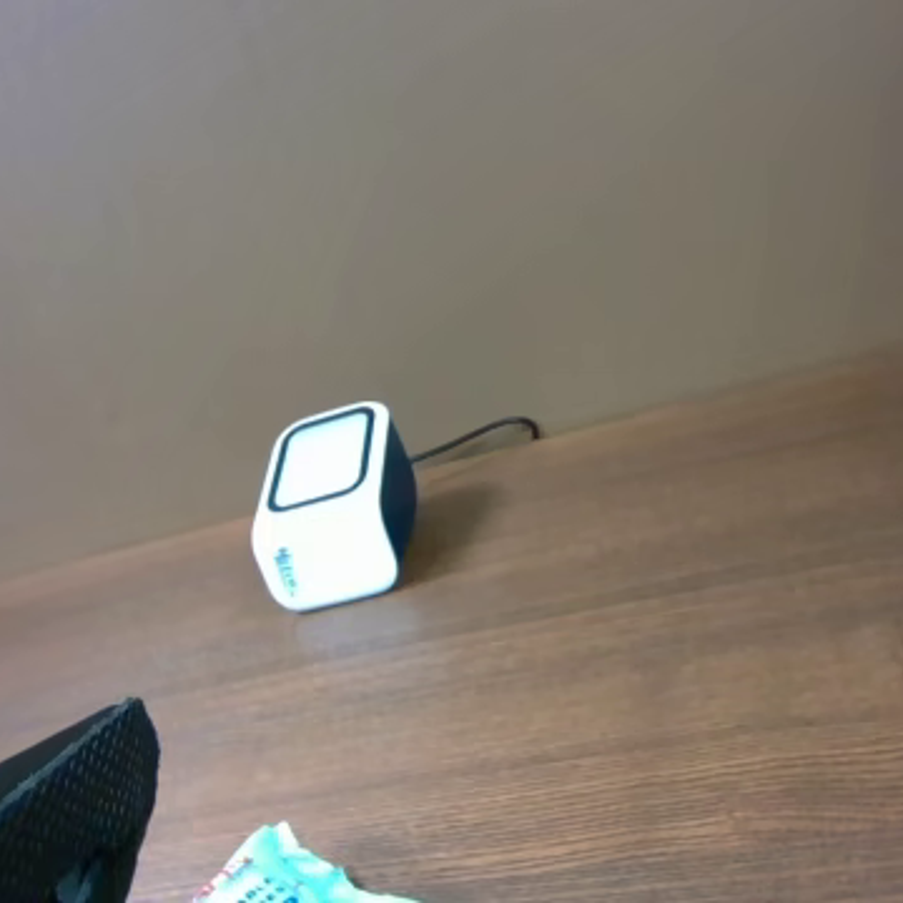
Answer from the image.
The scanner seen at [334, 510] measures 107 mm across.
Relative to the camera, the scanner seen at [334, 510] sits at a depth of 499 mm.
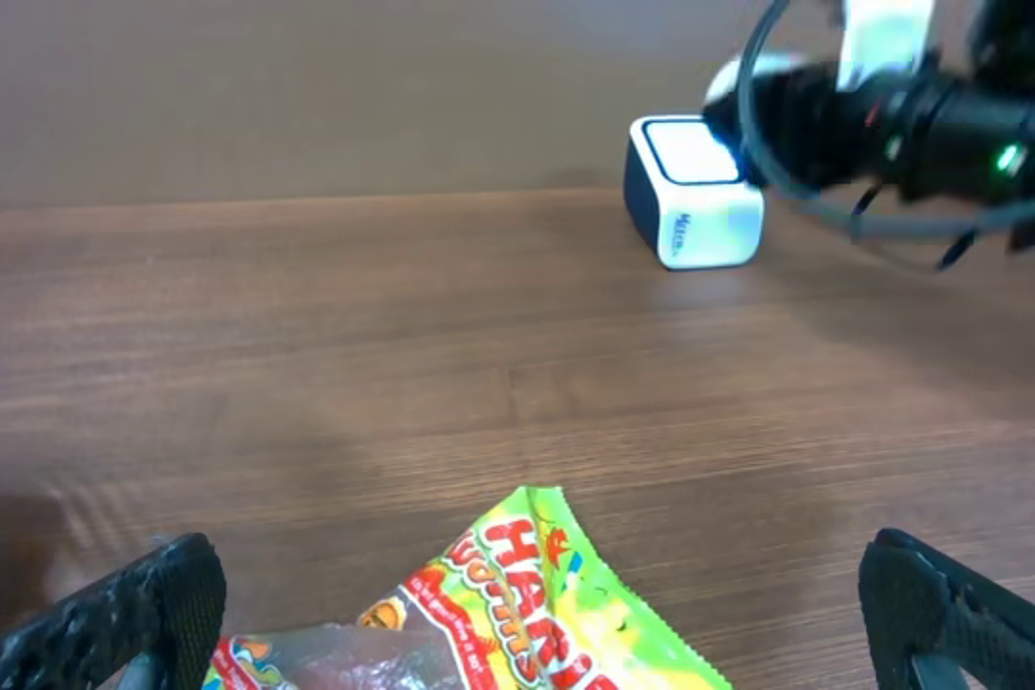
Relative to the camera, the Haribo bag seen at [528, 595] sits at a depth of 233 mm.
